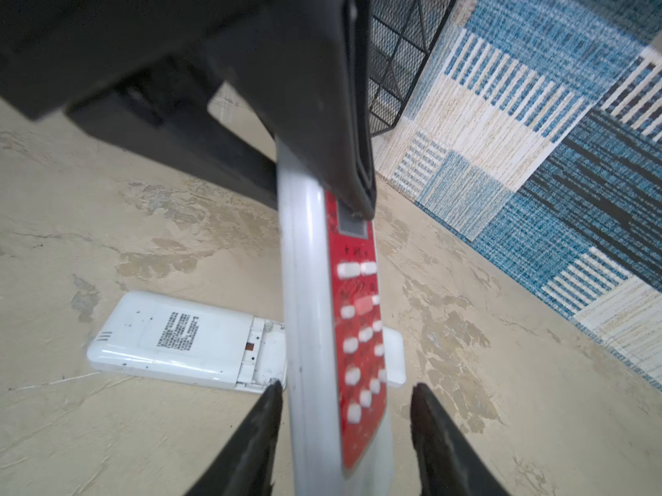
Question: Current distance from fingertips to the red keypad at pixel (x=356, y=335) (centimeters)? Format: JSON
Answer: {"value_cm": 2.4}

